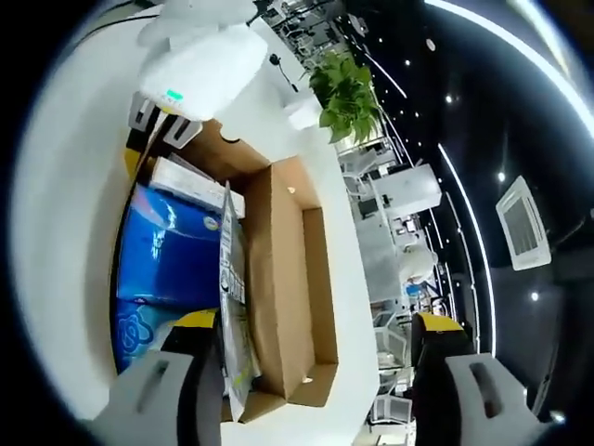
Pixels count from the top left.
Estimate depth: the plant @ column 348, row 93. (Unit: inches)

20.0 in.

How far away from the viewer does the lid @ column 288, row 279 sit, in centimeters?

23.3 cm.

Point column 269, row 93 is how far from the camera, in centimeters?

53.3 cm.

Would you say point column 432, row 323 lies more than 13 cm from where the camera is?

Nope.

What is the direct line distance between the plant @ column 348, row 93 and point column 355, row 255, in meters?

0.649 m.

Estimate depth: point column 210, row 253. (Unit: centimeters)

16.4 cm.

